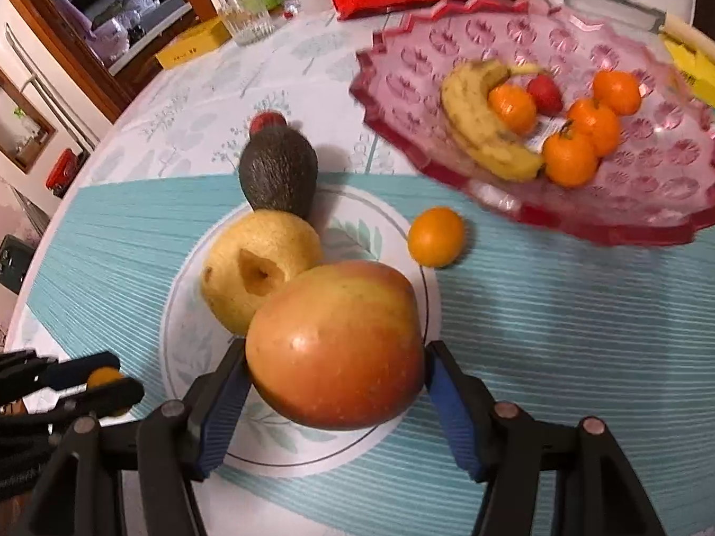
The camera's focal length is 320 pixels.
Question: To end up at the spotted banana at <483, 125>, does the big red-yellow apple at <334, 345> have to move farther from the camera or closer to it?
[A] closer
[B] farther
Answer: B

Question: Is the pitted yellow pear at <258, 274> farther from the camera than the big red-yellow apple at <334, 345>? Pick farther if so, closer if not.
[A] farther
[B] closer
Answer: A

Question: quick one: does the loose mandarin at <437, 236> move right or left to get to the pitted yellow pear at <258, 274>?
[A] right
[B] left
Answer: B

Question: The big red-yellow apple at <334, 345> is where the dark avocado at <279, 173> needs to go. Does it have to move closer to the camera or farther from the camera?
[A] farther
[B] closer
Answer: B

Question: Which horizontal direction does the small red fruit at <543, 93> take toward the dark avocado at <279, 173> in this image, right or left?
[A] left
[B] right
Answer: A

Question: To end up at the small red fruit at <543, 93>, should the big red-yellow apple at <334, 345> be nudged left or right?
[A] left
[B] right
Answer: B

Question: Seen from the wrist camera, is moving the pitted yellow pear at <258, 274> toward the spotted banana at <483, 125> a move to the right or to the left?
[A] left
[B] right
Answer: B

Question: Is the width of the loose mandarin at <437, 236> over 8 cm?
[A] Yes
[B] No
Answer: B

